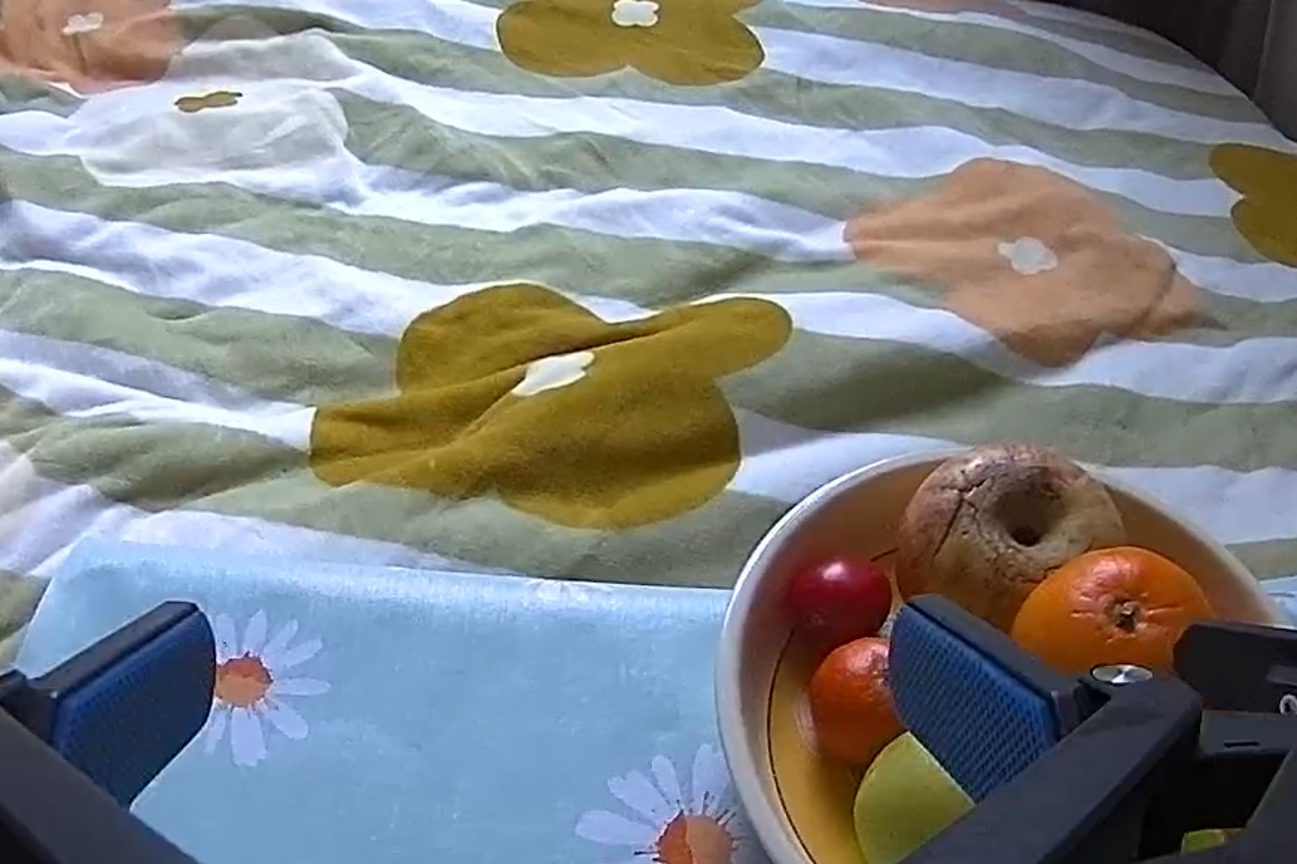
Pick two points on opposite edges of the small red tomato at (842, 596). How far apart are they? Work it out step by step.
Physical size: about 3.1 cm
Edges: (791, 617), (886, 578)
Apparent size = sqrt((886 - 791)^2 + (617 - 578)^2) = 103 px
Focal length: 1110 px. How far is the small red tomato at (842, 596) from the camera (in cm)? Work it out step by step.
Depth = focal length * physical size / apparent size = 1110 * 3.1 / 103 = 33.4 cm
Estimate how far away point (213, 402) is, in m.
0.686
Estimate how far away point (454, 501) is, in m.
0.608
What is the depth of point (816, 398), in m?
0.671
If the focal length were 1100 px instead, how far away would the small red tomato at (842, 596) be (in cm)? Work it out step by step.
Depth = focal length * physical size / apparent size = 1100 * 3.1 / 103 = 33.1 cm
